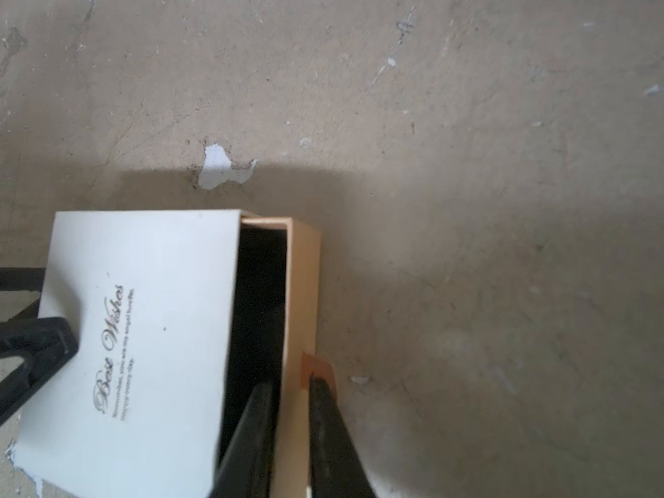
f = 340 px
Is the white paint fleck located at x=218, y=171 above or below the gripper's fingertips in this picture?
above
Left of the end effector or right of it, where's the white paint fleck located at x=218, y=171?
left
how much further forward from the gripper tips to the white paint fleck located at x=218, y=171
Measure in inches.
3.4 in
